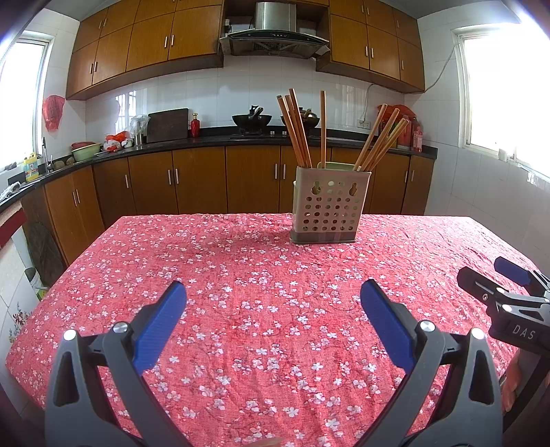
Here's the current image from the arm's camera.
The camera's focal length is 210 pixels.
Q1. Distance between the surface at (378, 241) and the surface at (155, 182) please
(A) 4.29 m (B) 1.50 m (C) 2.54 m
A1. B

Q2. Please tell me the depth of the surface at (155, 182) as seen from the camera.
(A) 1.37 m (B) 0.93 m
A2. A

Q3. Could you tell me how far apart the surface at (265, 155) and the surface at (238, 62) really are?
(A) 1.10 m (B) 0.47 m (C) 0.72 m
A3. A

Q4. Between the surface at (378, 241) and the surface at (447, 185), which is at greater depth?
(A) the surface at (378, 241) (B) the surface at (447, 185)
A4. B

Q5. Depth estimate for the surface at (112, 210), please.
(A) 0.94 m (B) 0.42 m (C) 0.63 m (D) 1.39 m
A5. D

Q6. camera to the surface at (230, 225) distance pls
(A) 1.74 m (B) 0.89 m (C) 0.46 m
A6. C

Q7. Checking: how far is the surface at (265, 155) from my camera right now?
(A) 0.47 m (B) 0.82 m (C) 1.42 m
A7. C

Q8. Could you tell me how far apart the surface at (112, 210) and the surface at (447, 185) really are?
(A) 1.82 m (B) 1.10 m (C) 3.03 m (D) 0.66 m
A8. C

